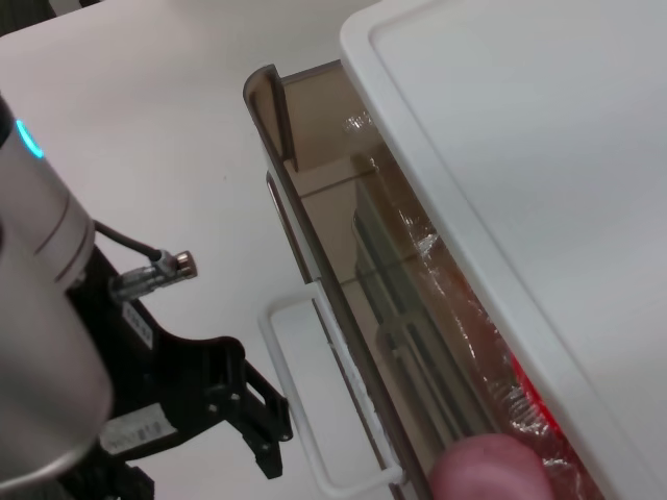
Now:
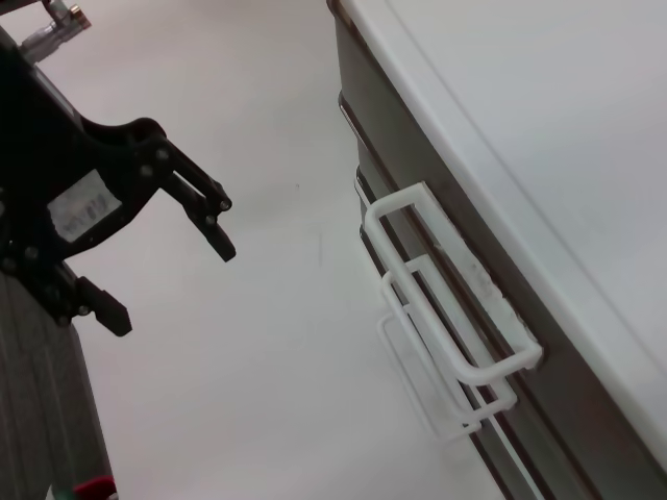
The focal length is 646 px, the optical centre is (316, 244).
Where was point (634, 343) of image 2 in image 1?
[619, 432]
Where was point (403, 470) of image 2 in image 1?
out of view
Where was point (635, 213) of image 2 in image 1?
[623, 301]
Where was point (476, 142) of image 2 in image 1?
[474, 224]
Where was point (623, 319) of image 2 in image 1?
[609, 408]
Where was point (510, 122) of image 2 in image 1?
[506, 204]
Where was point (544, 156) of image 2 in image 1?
[538, 241]
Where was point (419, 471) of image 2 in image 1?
out of view
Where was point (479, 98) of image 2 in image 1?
[478, 179]
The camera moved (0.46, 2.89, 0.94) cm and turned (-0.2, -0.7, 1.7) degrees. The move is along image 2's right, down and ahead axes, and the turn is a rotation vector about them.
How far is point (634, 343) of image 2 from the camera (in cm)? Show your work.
Match in image 1: (619, 432)
Lens distortion: small
With the camera's turn undone = (619, 432) rotated by (0.2, 0.7, -1.7) degrees = (634, 421)
Parallax in y = 421 - 343 = 78 px
Pixels from centre = 421 - 244 = 177 px
Depth = (focal length · move down - pixels from centre · move ahead) / parallax = (646 · 2.89 - 177 · 0.94) / 78 = (1866.94 - 166.38) / 78 = 1700.56 / 78 = 21.8 cm
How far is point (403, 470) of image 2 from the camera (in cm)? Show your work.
Match in image 1: out of view, so can't triangulate
Estimated depth ≈ 47.8 cm
